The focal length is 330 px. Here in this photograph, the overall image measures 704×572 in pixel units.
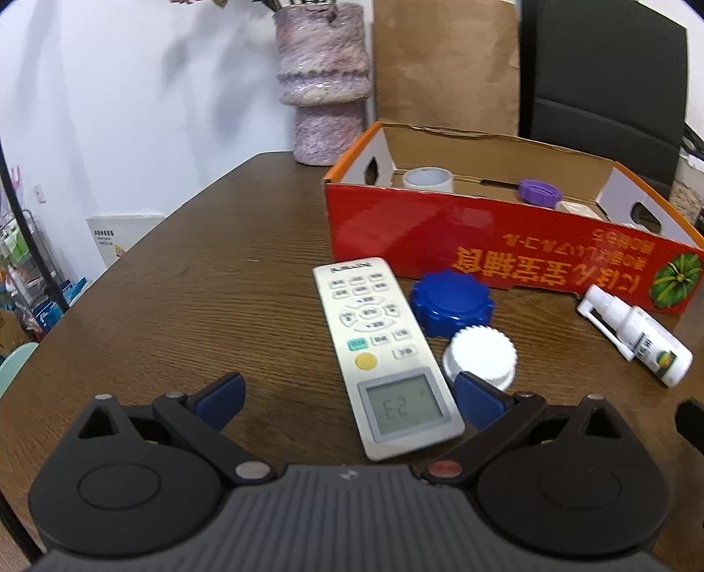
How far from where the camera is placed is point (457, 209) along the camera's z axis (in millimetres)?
190

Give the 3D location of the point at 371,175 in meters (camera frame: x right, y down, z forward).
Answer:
(0.020, -0.114, 0.301)

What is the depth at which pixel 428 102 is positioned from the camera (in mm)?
391

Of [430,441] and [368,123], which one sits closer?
[430,441]

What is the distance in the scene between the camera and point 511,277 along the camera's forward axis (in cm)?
21.3

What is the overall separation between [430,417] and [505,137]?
35.5 cm

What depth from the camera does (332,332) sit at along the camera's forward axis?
0.575 ft

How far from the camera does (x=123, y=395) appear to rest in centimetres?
16.5

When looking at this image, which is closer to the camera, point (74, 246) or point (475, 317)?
point (475, 317)

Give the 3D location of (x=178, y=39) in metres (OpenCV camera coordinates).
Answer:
(-0.347, -0.512, 0.440)

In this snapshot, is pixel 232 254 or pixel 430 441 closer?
pixel 430 441

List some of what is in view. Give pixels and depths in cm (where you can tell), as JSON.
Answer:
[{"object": "purple lid", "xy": [539, 191], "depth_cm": 31.7}, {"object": "white remote control", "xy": [383, 347], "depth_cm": 16.8}, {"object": "tape roll", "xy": [427, 178]}, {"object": "white lid", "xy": [480, 358], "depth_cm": 16.0}, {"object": "blue lid", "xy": [451, 301], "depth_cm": 19.2}]

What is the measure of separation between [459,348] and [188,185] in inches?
28.52

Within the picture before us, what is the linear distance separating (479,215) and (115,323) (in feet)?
0.923

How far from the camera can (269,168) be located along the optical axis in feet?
1.510

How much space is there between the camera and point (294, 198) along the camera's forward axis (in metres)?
0.365

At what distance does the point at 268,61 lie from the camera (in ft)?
1.498

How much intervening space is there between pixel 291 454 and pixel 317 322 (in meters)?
0.090
